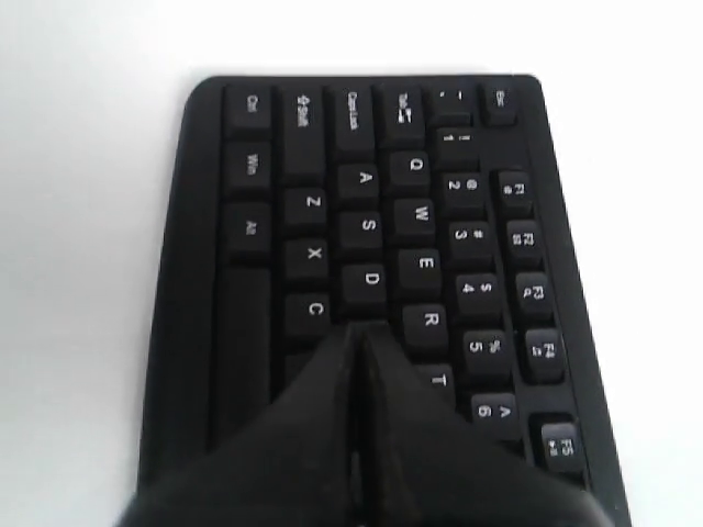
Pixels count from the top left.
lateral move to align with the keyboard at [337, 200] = left 5 millimeters
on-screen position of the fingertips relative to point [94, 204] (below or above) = below
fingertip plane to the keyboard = 82 millimeters
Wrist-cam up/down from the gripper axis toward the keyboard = up
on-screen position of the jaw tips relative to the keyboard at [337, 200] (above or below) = below
